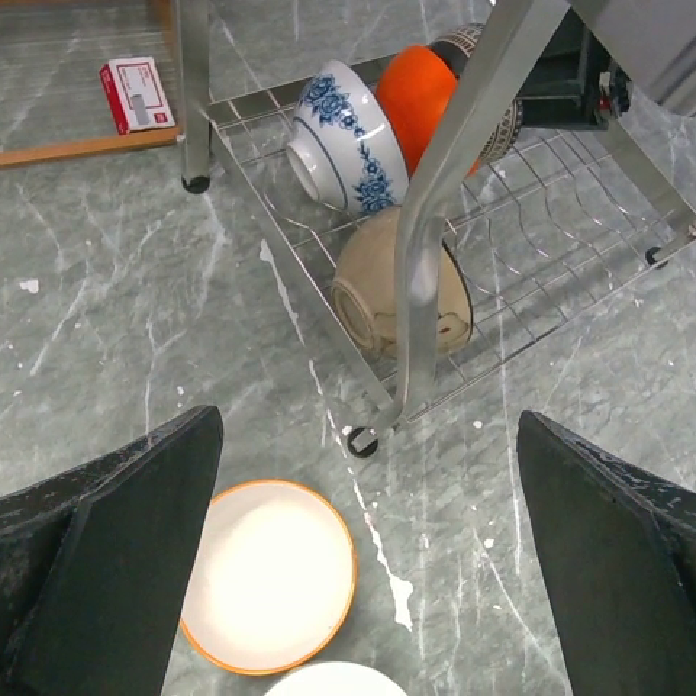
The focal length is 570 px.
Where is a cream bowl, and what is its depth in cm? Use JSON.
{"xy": [342, 148], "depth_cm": 38.2}
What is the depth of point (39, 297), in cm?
41.8
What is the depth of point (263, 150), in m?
0.51
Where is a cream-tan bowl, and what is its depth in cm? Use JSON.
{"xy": [276, 569], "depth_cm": 38.9}
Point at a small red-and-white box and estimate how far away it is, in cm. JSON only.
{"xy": [131, 80], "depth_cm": 47.1}
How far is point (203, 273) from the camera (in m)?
0.46
